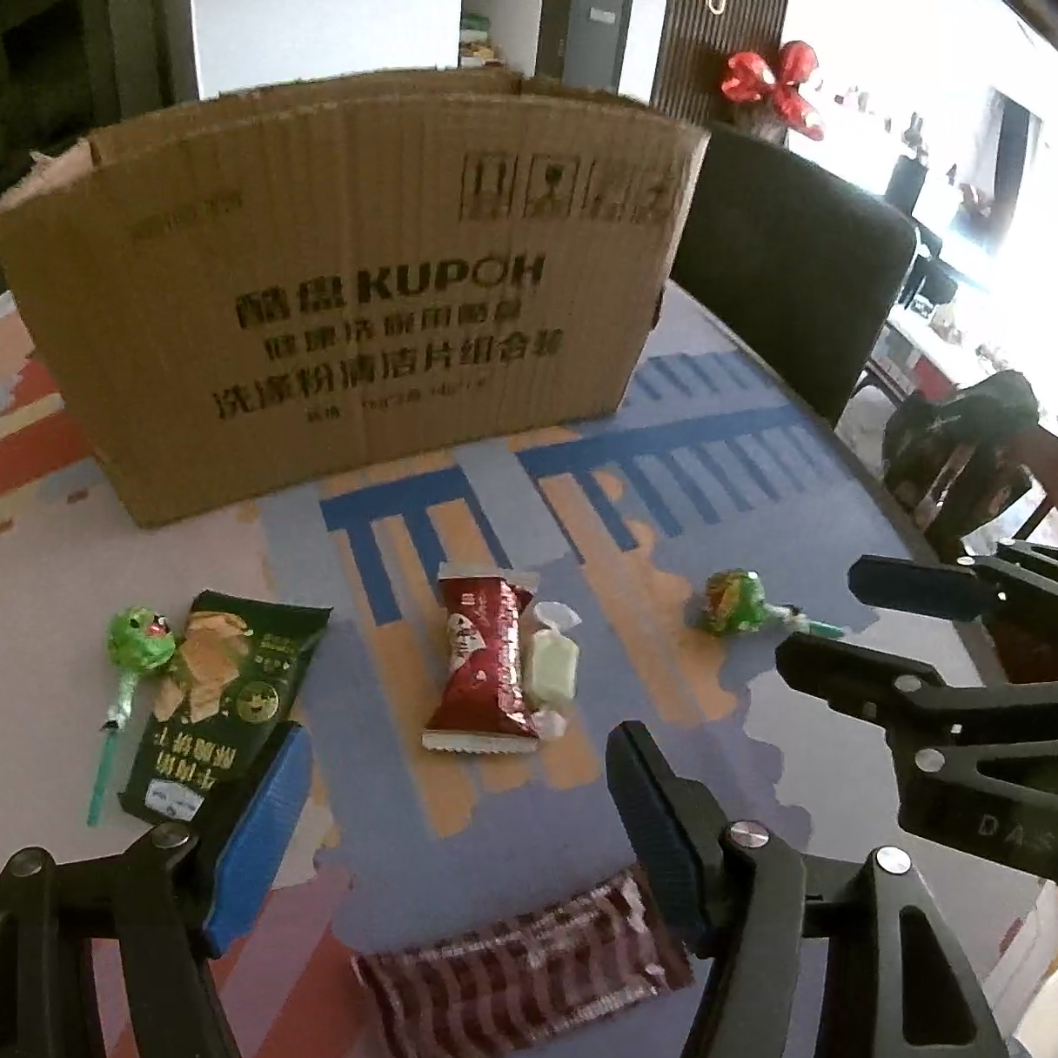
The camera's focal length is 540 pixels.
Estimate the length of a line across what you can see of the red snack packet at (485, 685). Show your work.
True span ≈ 5.9 cm
Opposite edges: (479, 752), (497, 569)
Span in the image = √((497 − 479)² + (752 − 569)²) = 184 px
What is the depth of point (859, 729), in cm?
16.7
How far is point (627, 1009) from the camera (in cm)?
11.8
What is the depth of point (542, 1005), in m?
0.115
